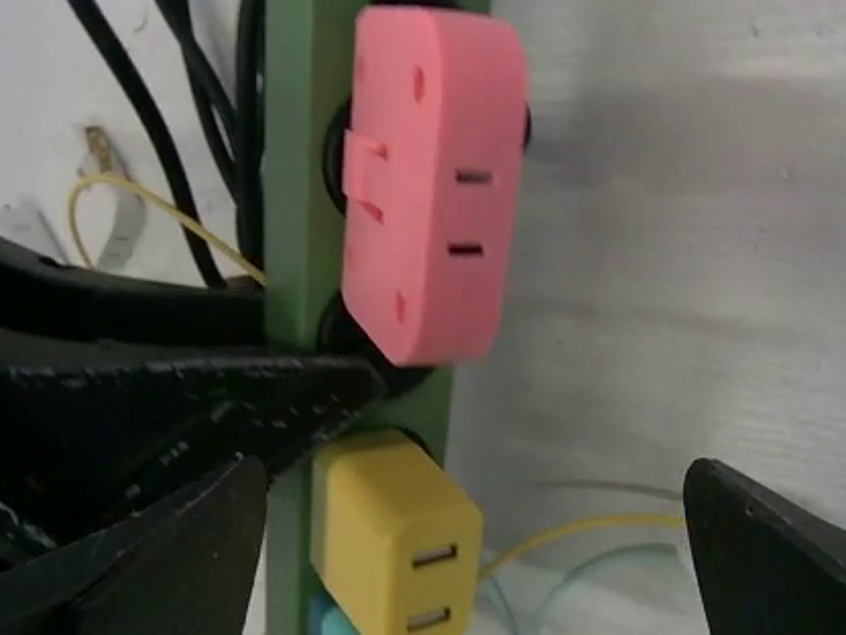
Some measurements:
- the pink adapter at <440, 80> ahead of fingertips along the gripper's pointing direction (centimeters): 4.0
